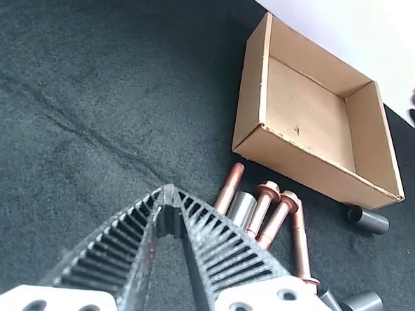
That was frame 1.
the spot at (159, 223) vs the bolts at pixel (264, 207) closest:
the spot at (159, 223)
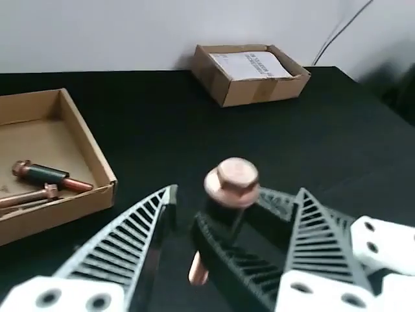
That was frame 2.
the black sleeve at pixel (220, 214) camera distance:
4.5 in
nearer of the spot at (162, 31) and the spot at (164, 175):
the spot at (164, 175)
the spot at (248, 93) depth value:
19.8 in
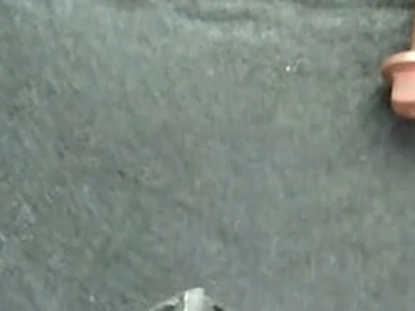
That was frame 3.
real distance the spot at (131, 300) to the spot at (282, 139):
2.1 in
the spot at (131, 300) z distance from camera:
6.1 in
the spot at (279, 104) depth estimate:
6.1 in
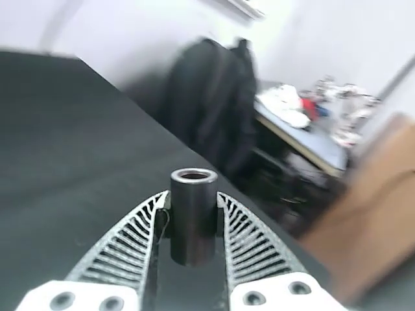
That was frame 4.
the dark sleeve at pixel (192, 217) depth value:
4.8 in
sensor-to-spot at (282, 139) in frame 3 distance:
6.1 in
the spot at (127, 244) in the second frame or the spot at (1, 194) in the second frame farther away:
the spot at (1, 194) in the second frame
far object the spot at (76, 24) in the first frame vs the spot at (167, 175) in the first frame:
the spot at (76, 24) in the first frame
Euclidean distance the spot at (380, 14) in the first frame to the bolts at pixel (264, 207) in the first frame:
17.2 in
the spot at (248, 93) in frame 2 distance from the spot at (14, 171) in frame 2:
14.1 in
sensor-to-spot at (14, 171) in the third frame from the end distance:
12.9 in
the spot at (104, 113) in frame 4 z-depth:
17.0 in
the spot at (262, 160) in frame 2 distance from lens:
16.2 in
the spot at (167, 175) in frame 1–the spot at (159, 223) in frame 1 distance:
6.4 in
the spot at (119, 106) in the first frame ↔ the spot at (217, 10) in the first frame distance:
11.5 in
